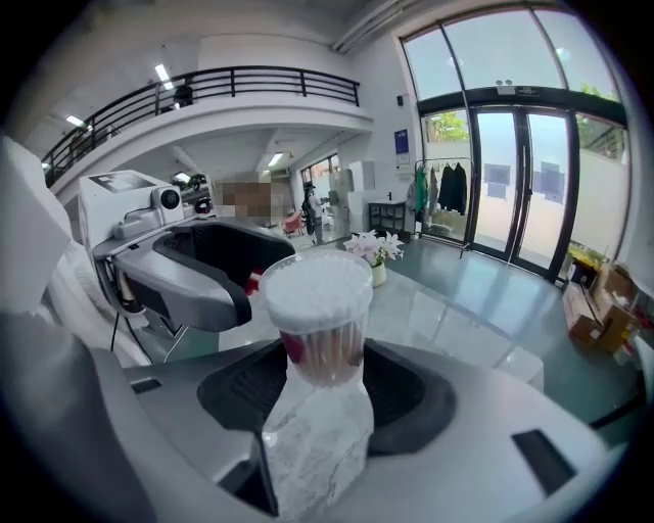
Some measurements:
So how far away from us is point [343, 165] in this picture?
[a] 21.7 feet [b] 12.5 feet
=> [b]
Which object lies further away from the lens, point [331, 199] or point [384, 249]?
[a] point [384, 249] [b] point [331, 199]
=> [b]
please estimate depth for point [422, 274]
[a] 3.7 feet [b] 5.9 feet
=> [b]
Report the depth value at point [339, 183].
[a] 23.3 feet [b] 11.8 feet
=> [b]
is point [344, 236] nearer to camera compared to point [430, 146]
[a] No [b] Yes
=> [a]
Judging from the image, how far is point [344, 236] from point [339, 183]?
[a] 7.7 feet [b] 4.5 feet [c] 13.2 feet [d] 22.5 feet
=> [b]
